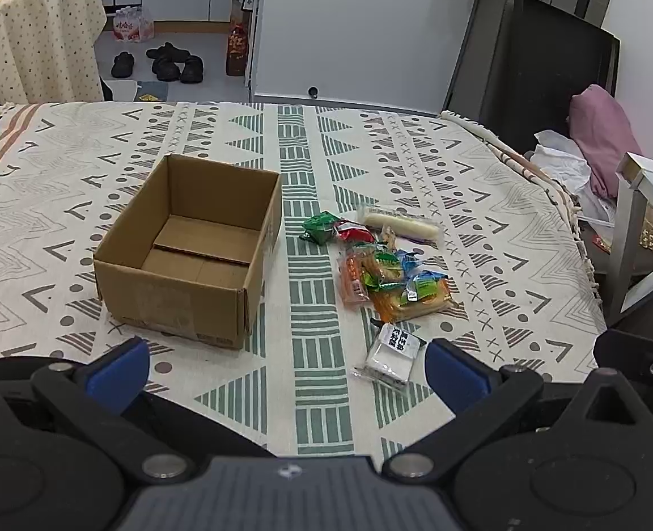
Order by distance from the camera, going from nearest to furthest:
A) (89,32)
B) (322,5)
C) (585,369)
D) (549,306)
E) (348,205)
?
(585,369) → (549,306) → (348,205) → (89,32) → (322,5)

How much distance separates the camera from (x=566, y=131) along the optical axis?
897 mm

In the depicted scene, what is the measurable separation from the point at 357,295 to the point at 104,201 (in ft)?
1.243

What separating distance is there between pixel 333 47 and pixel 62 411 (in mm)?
1799

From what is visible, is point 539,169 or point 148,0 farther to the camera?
point 148,0

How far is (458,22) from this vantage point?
5.113 feet

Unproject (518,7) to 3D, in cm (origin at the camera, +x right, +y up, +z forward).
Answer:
(44.1, 55.6, 73.4)

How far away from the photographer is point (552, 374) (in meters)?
0.458

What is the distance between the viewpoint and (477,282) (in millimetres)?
552

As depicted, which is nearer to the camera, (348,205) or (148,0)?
(348,205)

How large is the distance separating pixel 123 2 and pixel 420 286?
10.908 ft

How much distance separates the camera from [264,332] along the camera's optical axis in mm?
442

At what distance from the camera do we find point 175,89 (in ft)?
5.826

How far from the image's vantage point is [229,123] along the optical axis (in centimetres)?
75.8

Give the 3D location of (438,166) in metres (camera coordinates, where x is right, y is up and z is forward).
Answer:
(0.209, 0.180, 0.749)

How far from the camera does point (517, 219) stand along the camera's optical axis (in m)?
0.661

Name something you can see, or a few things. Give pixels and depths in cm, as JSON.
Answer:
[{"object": "white packet", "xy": [393, 351], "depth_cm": 43.0}, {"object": "small round table", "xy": [4, 28], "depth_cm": 62.4}, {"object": "patterned blanket", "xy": [9, 215], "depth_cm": 48.8}, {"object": "black chair", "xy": [537, 62], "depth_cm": 80.2}, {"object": "long white roll", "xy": [401, 222], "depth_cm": 58.4}]

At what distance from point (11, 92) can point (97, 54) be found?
1583 mm
